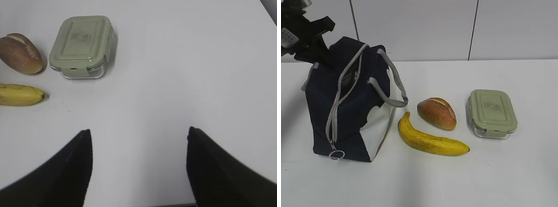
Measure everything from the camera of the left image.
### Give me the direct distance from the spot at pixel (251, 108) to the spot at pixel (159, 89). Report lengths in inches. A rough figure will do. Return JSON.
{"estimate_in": 6}

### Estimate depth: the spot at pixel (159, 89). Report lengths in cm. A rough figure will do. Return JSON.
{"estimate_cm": 41}

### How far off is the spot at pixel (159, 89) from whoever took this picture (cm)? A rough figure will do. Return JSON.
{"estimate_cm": 42}

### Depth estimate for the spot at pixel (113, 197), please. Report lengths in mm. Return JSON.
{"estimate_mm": 324}

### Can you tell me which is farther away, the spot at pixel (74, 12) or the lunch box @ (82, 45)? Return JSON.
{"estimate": "spot at pixel (74, 12)"}

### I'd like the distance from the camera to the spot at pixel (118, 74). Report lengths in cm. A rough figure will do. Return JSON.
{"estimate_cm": 44}

